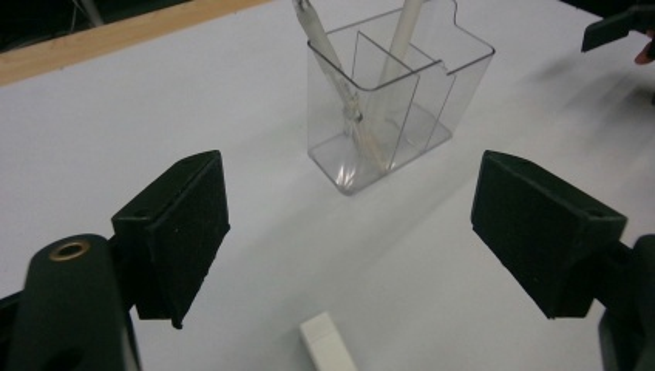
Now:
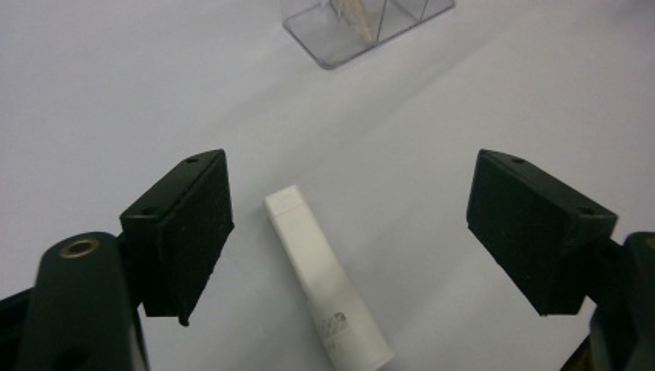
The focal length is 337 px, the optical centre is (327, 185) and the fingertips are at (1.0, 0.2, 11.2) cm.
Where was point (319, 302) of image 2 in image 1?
out of view
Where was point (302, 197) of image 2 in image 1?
[332, 324]
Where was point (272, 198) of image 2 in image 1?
[307, 326]
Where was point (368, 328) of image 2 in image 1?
out of view
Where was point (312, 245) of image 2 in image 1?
out of view
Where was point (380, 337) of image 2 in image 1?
out of view
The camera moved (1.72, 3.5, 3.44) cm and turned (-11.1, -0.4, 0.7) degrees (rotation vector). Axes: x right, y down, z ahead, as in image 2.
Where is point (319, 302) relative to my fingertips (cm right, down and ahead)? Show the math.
In image 1: out of view, so can't triangulate
Depth: about 14.3 cm
Right of the camera = (x - centre x) * depth / focal length = (319 - 327) * 14.3 / 337 = -0.3 cm
Down from the camera = (y - centre y) * depth / focal length = (302 - 185) * 14.3 / 337 = 5.0 cm
From the fingertips = (right, down, depth) - fingertips = (-0.3, 5.0, 14.3) - (1.0, 0.2, 11.2) = (-1.3, 4.8, 3.1) cm
Between the fingers? no
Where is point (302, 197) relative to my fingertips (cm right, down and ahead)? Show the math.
In image 1: (332, 324)
Lens distortion: small
Corrected for the turn = (332, 324) rotated by (11.1, 0.4, -0.7) degrees = (335, 252)
Shift in y = 252 - 197 = 55 px
Pixels from centre = 252 - 185 = 67 px
Depth = (focal length * move down - pixels from centre * move ahead) / shift = (337 * 3.5 - 67 * 3.44) / 55 = (1179.5 - 230.48) / 55 = 949.02 / 55 = 17.3 cm
Right of the camera = (x - centre x) * depth / focal length = (302 - 327) * 17.3 / 337 = -1.3 cm
Down from the camera = (y - centre y) * depth / focal length = (197 - 185) * 17.3 / 337 = 0.6 cm
From the fingertips = (right, down, depth) - fingertips = (-1.3, 0.6, 17.3) - (1.0, 0.2, 11.2) = (-2.3, 0.4, 6.1) cm
Between the fingers? no
